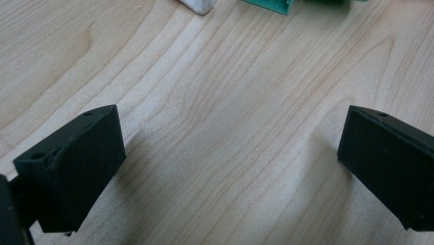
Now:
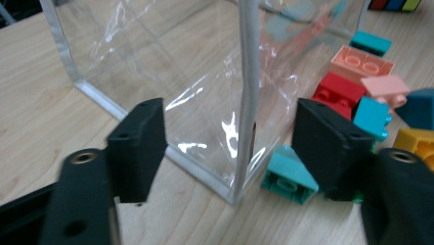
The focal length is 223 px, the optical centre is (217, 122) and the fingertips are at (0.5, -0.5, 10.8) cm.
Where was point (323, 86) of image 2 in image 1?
out of view
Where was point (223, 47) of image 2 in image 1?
out of view
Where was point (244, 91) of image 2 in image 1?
out of view
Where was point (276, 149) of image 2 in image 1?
out of view
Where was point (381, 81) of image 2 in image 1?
out of view
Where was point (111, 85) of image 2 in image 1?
out of view
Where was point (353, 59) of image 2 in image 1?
out of view
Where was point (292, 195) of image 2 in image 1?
[275, 4]
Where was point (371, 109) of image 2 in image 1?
out of view
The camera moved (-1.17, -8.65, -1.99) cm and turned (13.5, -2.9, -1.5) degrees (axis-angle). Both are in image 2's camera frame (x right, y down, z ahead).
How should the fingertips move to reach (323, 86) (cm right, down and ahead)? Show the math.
In image 1: out of view, so can't triangulate
Depth ≈ 17.5 cm
Right of the camera = (x − centre x) × depth ÷ focal length = (323 − 217) × 17.5 ÷ 223 = 8.3 cm
Down from the camera = (y − centre y) × depth ÷ focal length = (86 − 122) × 17.5 ÷ 223 = -2.8 cm
From the fingertips = (right, down, depth) − fingertips = (8.3, -2.8, 17.5) − (0.5, -0.5, 10.8) = (7.8, -2.3, 6.7) cm
Between the fingers? no
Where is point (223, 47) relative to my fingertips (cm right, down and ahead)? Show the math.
In image 1: out of view, so can't triangulate
Depth ≈ 25.3 cm
Right of the camera = (x − centre x) × depth ÷ focal length = (223 − 217) × 25.3 ÷ 223 = 0.7 cm
Down from the camera = (y − centre y) × depth ÷ focal length = (47 − 122) × 25.3 ÷ 223 = -8.5 cm
From the fingertips = (right, down, depth) − fingertips = (0.7, -8.5, 25.3) − (0.5, -0.5, 10.8) = (0.2, -8.0, 14.5) cm
Between the fingers? no
